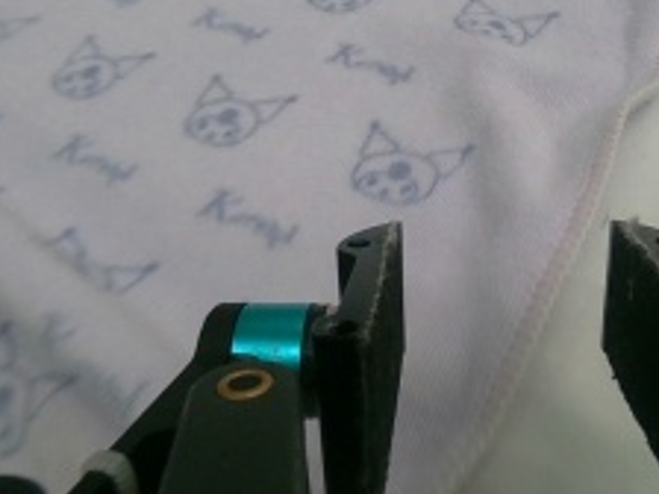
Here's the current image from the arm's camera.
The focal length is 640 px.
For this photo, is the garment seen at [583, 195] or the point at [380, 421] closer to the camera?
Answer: the point at [380, 421]
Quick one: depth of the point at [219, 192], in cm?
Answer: 17.3 centimetres
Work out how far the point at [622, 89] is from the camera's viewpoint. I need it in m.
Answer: 0.160 metres
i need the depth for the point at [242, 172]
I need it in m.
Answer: 0.175 metres
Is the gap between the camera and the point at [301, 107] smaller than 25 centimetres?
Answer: yep
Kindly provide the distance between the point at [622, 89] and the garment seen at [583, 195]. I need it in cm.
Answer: 3.8 centimetres
